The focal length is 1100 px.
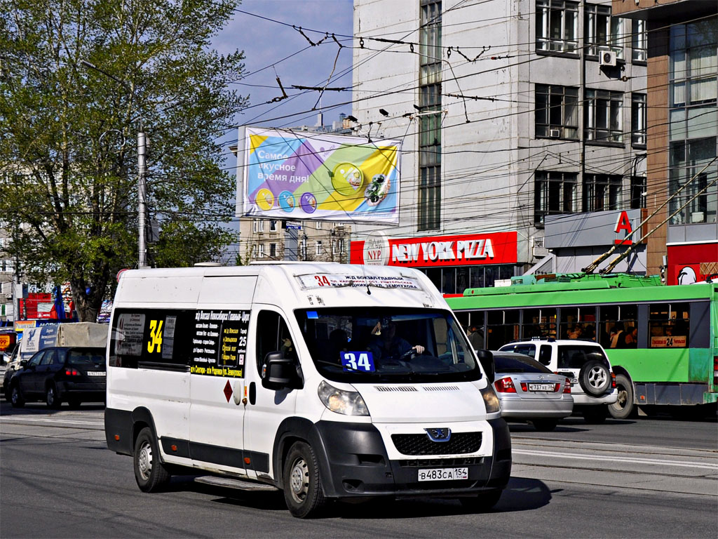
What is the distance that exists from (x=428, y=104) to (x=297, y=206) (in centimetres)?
1704

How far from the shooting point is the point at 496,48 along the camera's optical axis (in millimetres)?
51812

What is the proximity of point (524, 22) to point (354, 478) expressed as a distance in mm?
45204

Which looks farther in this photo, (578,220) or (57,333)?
(578,220)

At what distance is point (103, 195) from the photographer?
38.4 meters

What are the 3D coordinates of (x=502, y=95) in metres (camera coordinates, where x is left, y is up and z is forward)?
(-6.72, 8.13, 51.34)

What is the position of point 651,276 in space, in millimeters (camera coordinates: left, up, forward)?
(-7000, -176, 26266)

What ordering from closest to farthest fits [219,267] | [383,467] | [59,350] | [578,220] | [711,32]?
1. [383,467]
2. [219,267]
3. [59,350]
4. [711,32]
5. [578,220]

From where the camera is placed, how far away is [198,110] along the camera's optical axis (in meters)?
39.3

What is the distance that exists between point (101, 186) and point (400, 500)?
2902 cm

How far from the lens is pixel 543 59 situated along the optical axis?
51.5 metres

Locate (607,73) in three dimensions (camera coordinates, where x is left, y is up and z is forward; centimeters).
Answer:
(-1202, 948, 5300)

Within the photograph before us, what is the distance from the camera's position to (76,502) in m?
10.5

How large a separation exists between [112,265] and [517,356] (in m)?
21.3

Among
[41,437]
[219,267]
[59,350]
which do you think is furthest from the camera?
[59,350]

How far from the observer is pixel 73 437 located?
18.8 metres

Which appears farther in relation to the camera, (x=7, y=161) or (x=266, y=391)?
(x=7, y=161)

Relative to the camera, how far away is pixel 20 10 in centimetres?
3866

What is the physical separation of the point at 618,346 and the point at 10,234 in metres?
22.9

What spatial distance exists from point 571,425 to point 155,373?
13037mm

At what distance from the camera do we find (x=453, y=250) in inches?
2099

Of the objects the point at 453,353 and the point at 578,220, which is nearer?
the point at 453,353

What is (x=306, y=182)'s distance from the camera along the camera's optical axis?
1588 inches
